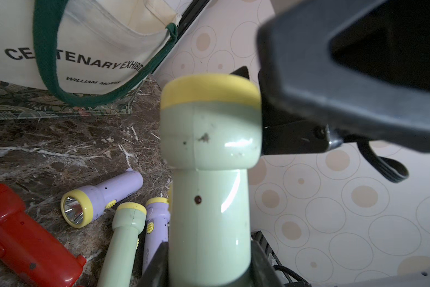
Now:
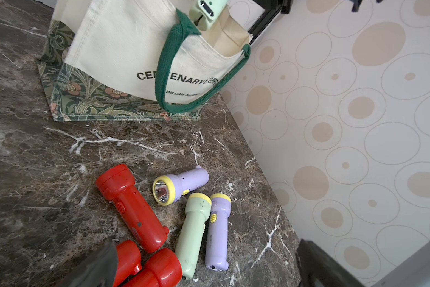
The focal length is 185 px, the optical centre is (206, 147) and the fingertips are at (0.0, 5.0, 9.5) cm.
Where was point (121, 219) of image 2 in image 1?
[2, 263]
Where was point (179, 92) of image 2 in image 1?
[88, 79]
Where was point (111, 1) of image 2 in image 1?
out of view
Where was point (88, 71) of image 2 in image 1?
out of view
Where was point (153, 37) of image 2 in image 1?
out of view
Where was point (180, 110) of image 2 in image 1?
[93, 103]
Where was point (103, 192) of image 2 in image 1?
out of view
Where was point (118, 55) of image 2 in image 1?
out of view
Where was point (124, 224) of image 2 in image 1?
[9, 270]
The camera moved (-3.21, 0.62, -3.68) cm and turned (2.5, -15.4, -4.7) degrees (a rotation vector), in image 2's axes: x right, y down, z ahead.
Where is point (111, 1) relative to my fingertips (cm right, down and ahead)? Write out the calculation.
Match in image 1: out of view, so can't triangulate
Depth by eye ≈ 19.4 cm
Right of the camera ≈ -10.0 cm
Down from the camera ≈ -14.4 cm
From the fingertips = (right, down, depth) - fingertips = (-10.0, -14.4, 19.4) - (0.0, 5.0, 9.5) = (-10.0, -19.4, 9.9) cm
Would closing now pinch that exact spot? no
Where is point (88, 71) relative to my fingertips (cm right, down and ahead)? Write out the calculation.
Match in image 1: out of view, so can't triangulate
Depth by eye ≈ 25.0 cm
Right of the camera ≈ -16.0 cm
Down from the camera ≈ -9.7 cm
From the fingertips = (right, down, depth) - fingertips = (-16.0, -9.7, 25.0) - (0.0, 5.0, 9.5) = (-16.0, -14.7, 15.5) cm
Would closing now pinch that exact spot? no
